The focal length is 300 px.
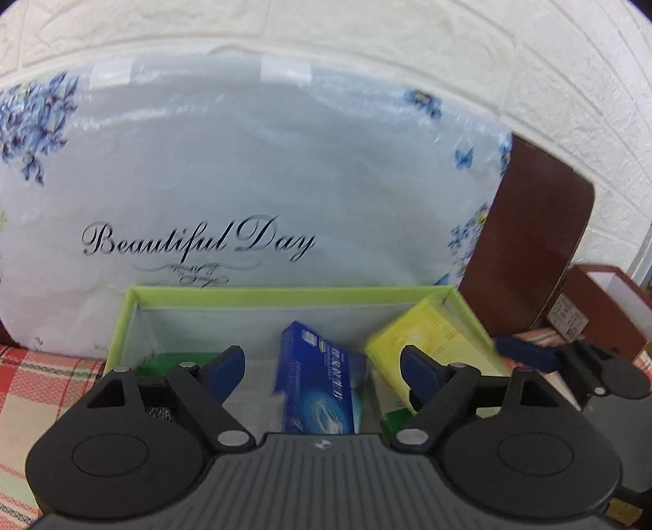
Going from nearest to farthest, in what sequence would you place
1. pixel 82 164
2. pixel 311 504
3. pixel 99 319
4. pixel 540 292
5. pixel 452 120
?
pixel 311 504 → pixel 82 164 → pixel 452 120 → pixel 99 319 → pixel 540 292

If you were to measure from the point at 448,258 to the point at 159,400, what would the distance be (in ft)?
0.787

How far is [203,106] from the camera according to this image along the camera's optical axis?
0.141 meters

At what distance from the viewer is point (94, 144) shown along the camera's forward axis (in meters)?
0.132

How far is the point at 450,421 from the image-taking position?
0.221 ft

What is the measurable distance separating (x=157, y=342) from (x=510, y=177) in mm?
332

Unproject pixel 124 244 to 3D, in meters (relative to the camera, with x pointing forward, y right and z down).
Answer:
(0.175, -0.135, -0.022)

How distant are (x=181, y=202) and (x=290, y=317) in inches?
4.72

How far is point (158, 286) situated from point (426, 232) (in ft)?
0.689

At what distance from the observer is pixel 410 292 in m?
0.252

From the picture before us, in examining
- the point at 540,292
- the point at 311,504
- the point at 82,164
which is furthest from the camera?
the point at 540,292

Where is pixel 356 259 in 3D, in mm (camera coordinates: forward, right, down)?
(228, 26, -13)

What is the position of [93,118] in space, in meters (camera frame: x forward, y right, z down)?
(0.122, -0.134, -0.093)

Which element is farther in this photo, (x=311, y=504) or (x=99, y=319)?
(x=99, y=319)

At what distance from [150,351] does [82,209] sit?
123 mm

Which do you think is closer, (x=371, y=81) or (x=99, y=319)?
(x=371, y=81)

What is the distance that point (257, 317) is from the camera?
0.229m

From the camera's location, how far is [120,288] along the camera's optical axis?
0.639 feet

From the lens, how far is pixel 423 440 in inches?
2.32

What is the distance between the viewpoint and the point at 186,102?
13.7cm

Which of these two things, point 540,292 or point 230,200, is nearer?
point 230,200

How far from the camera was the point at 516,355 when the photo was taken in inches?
6.94

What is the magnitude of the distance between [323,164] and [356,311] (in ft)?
0.406
